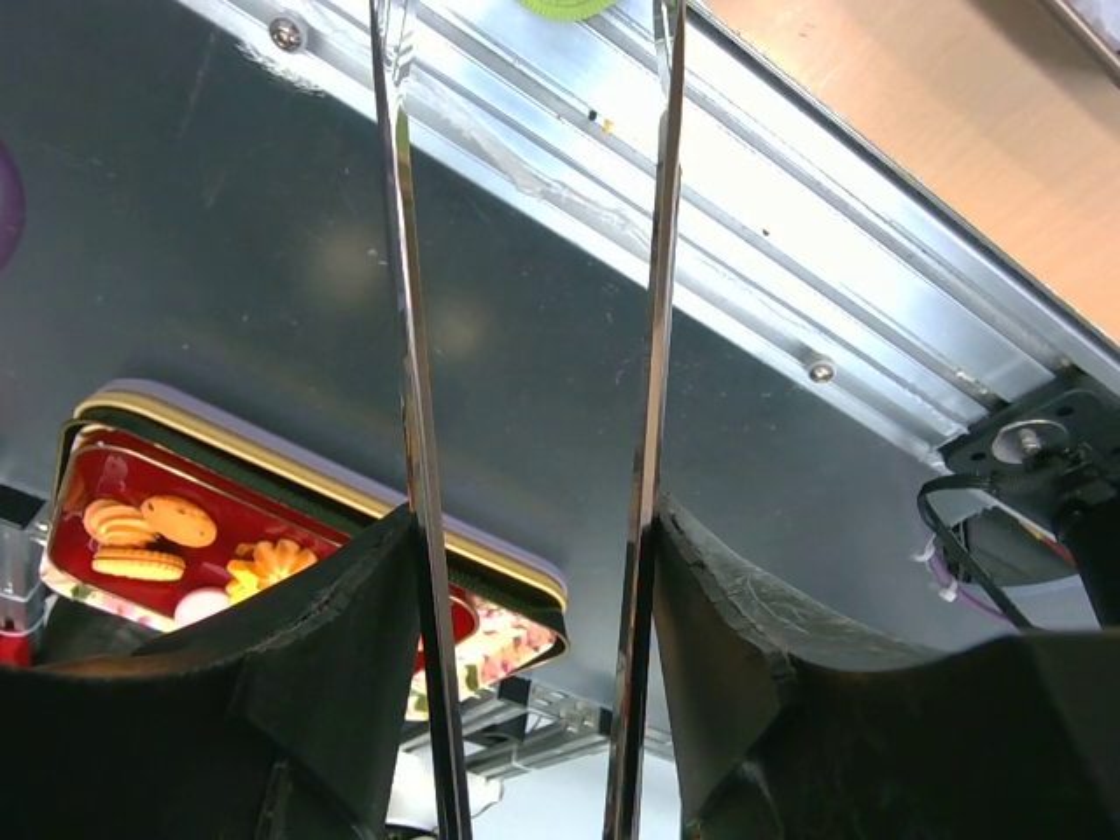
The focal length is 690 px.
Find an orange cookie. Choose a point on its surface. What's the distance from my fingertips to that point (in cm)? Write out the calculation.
Where the fingertips would meet: pixel (538, 515), depth ~ 14.9 cm
Orange cookie: pixel (177, 517), depth ~ 38.9 cm
Forward = object depth - fingertip depth = 38.9 - 14.9 = 24.0 cm
Right of the fingertips ~ -21.4 cm
Down from the fingertips ~ 3.3 cm
Straight-line distance = sqrt(forward**2 + right**2 + down**2) = sqrt(24.0**2 + (-21.4)**2 + 3.3**2) = 32.3 cm
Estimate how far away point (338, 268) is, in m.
0.30
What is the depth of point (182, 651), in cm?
7.1
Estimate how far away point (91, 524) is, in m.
0.39
